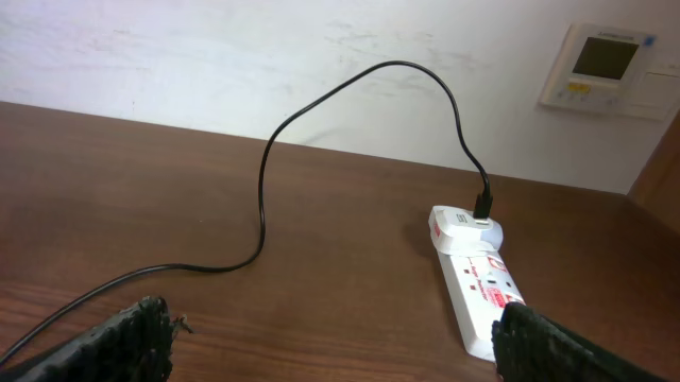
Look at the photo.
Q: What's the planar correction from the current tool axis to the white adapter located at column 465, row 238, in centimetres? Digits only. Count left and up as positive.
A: -13.2, -12.3
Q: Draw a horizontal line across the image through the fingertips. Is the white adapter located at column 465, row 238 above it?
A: yes
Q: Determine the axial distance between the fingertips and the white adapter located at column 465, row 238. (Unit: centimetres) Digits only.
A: 23.4
